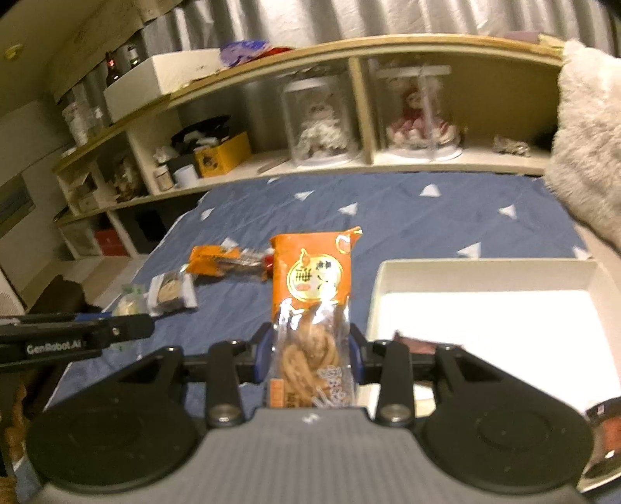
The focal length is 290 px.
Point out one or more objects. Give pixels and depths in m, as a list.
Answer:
- orange snack bag [313, 310]: 0.135 m
- white box [485, 278]: 0.315 m

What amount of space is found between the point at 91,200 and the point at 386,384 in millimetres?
1391

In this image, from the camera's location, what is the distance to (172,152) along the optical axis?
2.772 feet

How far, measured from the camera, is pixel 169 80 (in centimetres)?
57.8

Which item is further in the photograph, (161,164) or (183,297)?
(161,164)

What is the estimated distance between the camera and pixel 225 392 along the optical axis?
2.57 inches

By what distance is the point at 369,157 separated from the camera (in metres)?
0.609

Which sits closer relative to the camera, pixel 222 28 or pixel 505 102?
pixel 505 102

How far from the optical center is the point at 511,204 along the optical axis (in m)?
0.423

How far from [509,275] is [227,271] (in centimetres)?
39.7

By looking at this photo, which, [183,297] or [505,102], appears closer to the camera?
[183,297]

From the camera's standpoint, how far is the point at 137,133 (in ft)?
2.424

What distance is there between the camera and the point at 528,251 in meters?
0.344

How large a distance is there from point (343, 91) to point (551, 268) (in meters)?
0.556

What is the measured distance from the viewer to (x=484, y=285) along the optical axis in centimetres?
32.0

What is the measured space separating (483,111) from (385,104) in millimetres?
327

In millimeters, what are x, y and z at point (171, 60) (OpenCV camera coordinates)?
(-372, -539, 562)

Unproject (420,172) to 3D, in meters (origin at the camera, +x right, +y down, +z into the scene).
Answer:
(0.231, -0.191, 0.560)
